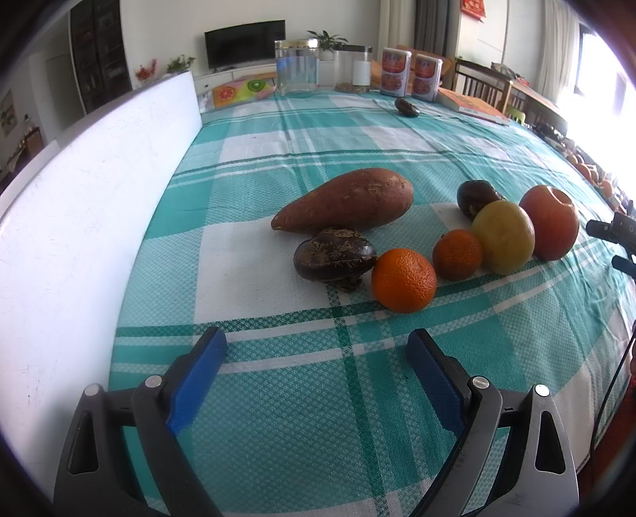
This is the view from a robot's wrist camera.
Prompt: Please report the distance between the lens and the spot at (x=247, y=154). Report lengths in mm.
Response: 238 mm

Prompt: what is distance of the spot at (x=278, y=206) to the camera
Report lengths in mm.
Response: 179 mm

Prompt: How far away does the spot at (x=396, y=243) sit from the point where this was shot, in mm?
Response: 156 mm

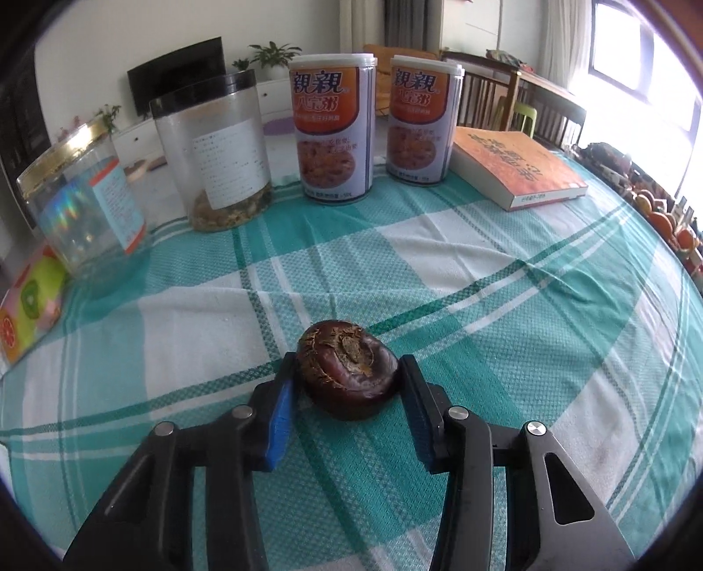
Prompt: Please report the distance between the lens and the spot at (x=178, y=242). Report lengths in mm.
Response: 189 mm

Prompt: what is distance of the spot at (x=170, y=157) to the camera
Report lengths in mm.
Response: 155 mm

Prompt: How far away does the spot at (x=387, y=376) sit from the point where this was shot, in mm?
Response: 103 mm

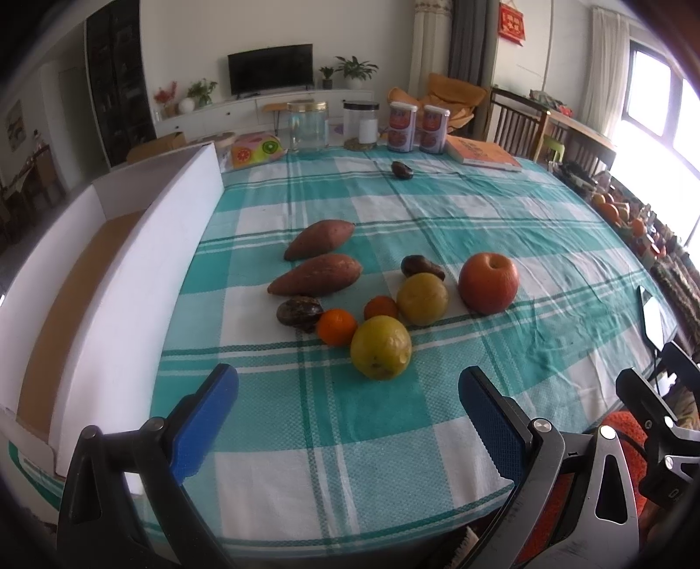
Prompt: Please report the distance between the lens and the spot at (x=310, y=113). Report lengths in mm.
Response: 485 mm

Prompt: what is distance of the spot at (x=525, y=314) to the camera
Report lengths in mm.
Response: 267 mm

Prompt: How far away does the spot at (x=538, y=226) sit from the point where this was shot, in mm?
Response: 401 mm

